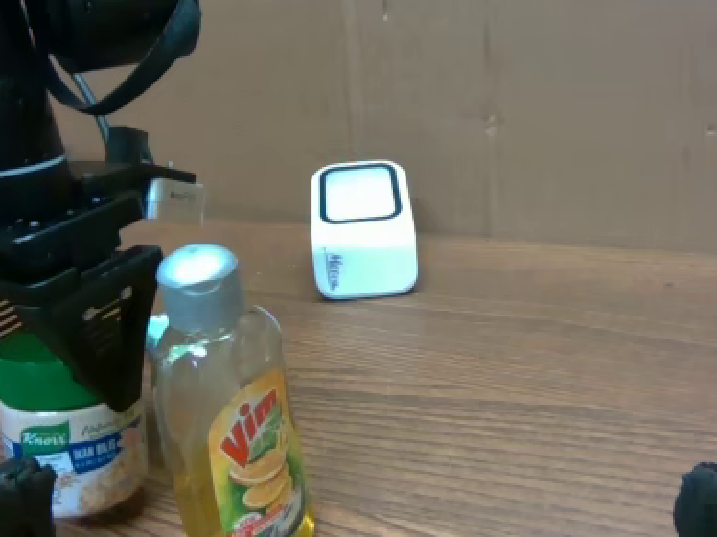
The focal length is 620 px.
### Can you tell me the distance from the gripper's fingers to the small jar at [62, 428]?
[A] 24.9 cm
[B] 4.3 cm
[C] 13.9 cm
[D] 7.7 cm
A

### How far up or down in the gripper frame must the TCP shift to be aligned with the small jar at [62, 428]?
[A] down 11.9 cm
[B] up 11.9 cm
A

